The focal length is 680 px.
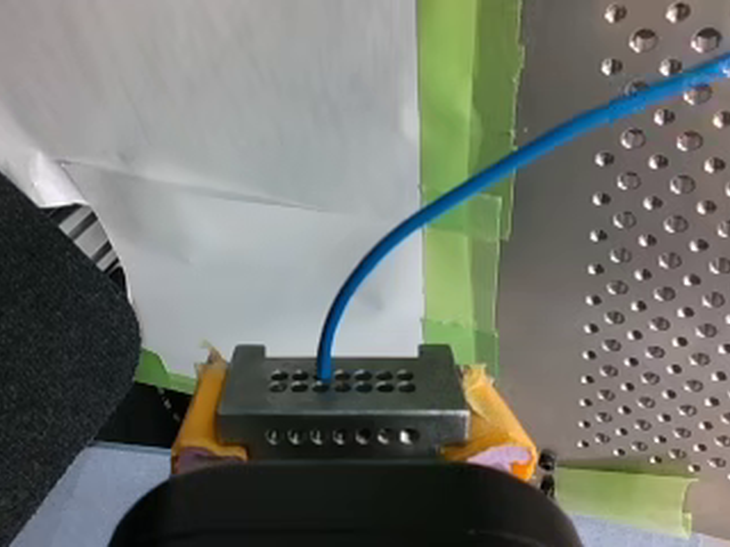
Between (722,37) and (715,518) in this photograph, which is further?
(715,518)

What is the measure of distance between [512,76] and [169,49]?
0.584 feet

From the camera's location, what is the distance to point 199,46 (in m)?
0.342

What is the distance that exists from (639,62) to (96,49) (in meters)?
0.277

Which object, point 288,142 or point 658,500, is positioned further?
point 658,500

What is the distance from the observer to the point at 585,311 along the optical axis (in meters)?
0.348

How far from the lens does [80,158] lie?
0.455 metres

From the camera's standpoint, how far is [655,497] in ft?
1.351

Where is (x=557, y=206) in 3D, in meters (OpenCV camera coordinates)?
(0.086, -0.030, 0.313)

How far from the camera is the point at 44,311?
48.4cm

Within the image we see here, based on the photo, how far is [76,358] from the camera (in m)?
0.500

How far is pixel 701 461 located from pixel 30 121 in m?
0.458

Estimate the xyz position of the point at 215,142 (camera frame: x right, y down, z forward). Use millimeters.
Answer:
(-84, -73, 383)

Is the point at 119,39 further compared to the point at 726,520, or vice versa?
the point at 726,520

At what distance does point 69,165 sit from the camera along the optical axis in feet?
1.528

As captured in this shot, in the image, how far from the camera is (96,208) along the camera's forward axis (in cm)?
48.8

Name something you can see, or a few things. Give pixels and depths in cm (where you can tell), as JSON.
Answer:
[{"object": "perforated metal counter", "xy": [664, 283], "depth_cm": 32.0}, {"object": "thin blue cable", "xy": [484, 178]}]

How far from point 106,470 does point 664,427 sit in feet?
1.400
